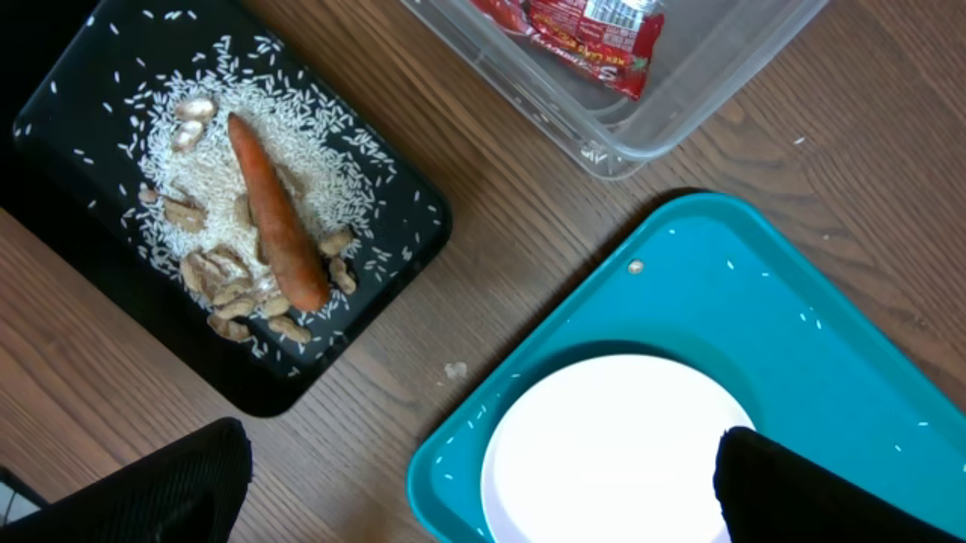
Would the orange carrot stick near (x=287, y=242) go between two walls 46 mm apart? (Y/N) Y.
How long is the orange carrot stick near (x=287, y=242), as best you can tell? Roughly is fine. Probably 132 mm.
